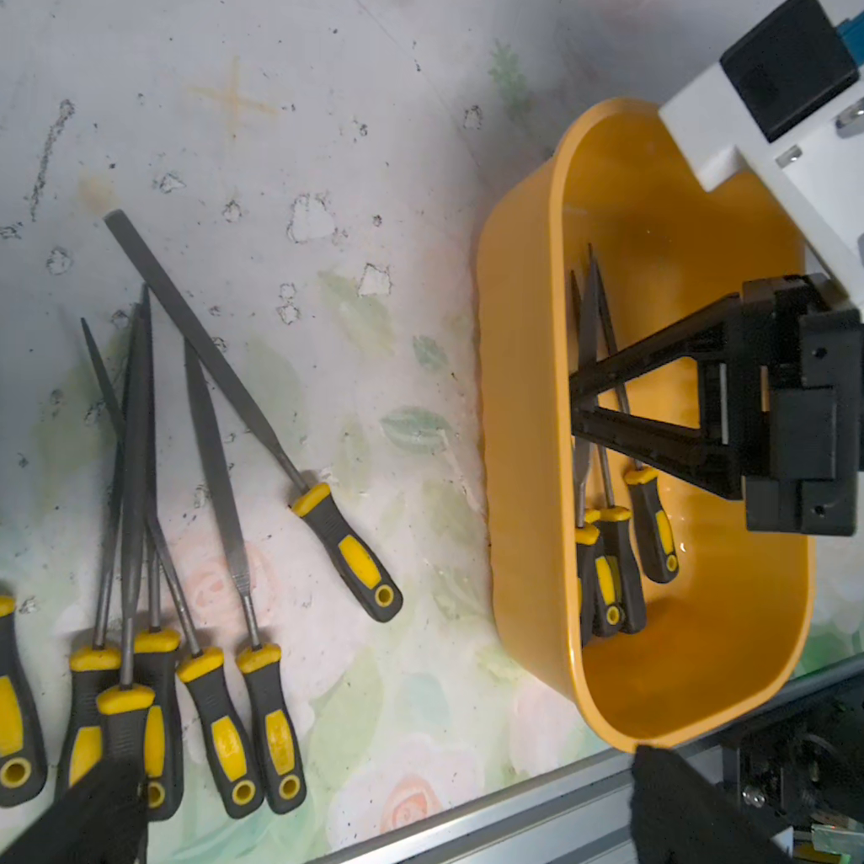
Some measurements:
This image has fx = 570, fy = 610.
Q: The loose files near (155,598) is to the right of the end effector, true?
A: no
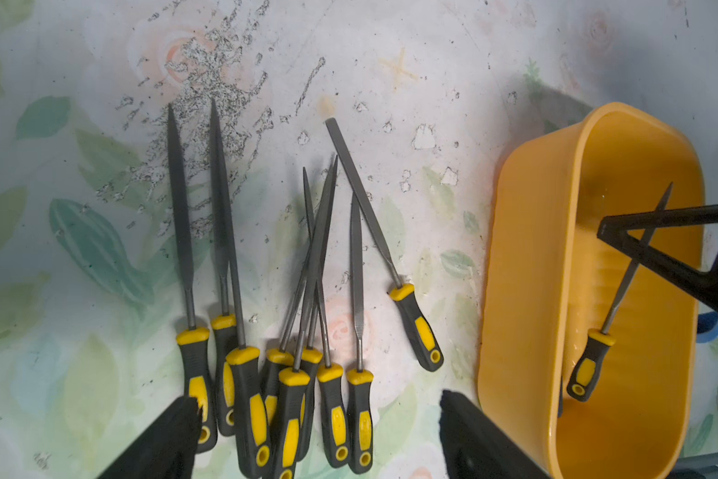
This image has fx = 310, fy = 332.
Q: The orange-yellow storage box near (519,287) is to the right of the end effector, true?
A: yes
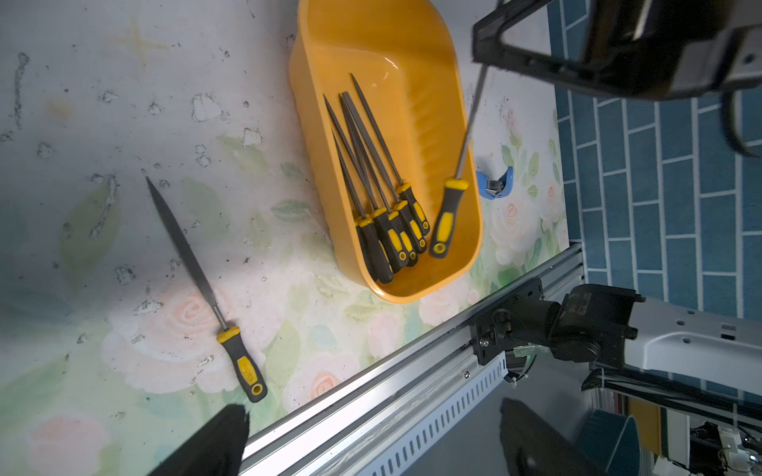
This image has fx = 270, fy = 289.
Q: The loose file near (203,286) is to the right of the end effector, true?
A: no
